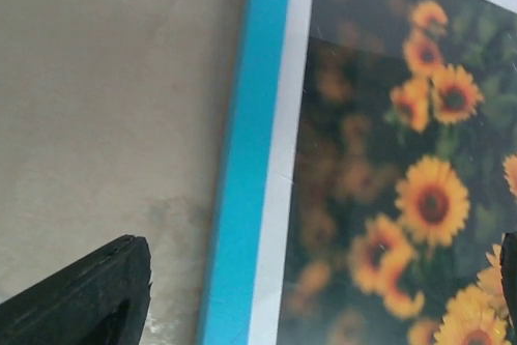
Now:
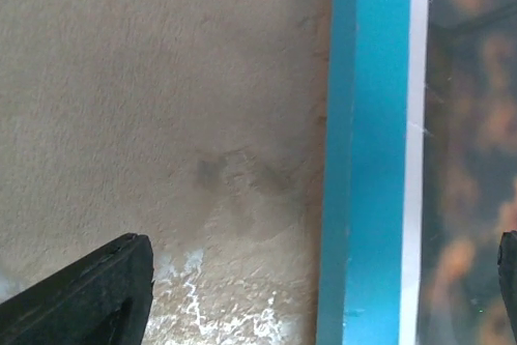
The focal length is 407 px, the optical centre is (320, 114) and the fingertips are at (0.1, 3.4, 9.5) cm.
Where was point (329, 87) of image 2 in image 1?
[221, 152]
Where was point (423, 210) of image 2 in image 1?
[288, 239]
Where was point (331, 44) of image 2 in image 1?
[226, 120]
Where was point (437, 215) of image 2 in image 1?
[299, 243]
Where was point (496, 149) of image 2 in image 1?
[352, 198]
